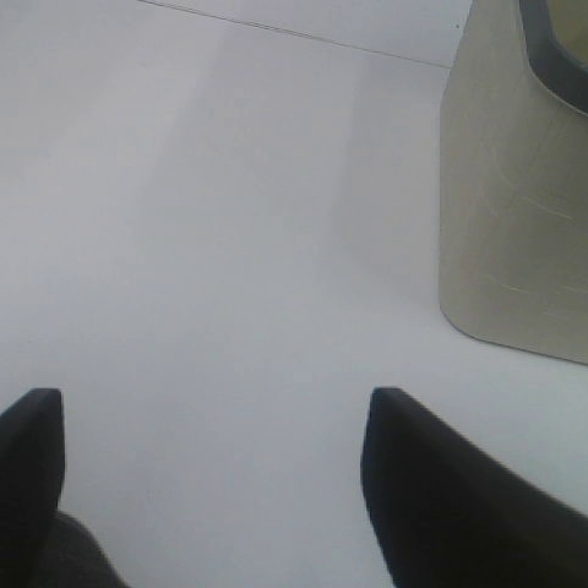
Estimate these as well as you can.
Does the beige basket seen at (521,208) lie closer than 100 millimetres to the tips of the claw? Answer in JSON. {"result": false}
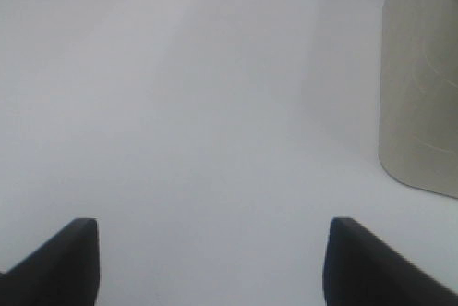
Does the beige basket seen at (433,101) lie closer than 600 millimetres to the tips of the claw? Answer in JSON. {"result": true}
